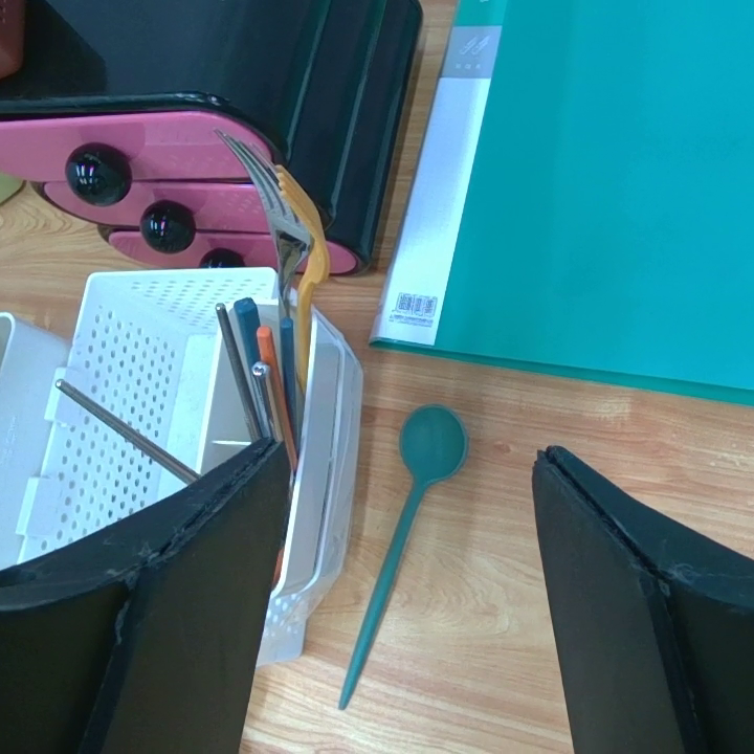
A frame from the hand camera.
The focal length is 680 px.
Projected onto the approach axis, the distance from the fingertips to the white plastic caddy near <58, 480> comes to 10.4 centimetres.
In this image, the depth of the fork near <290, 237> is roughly 27.1 centimetres.
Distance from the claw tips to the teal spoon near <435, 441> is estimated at 24.5 centimetres.
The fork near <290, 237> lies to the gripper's left.
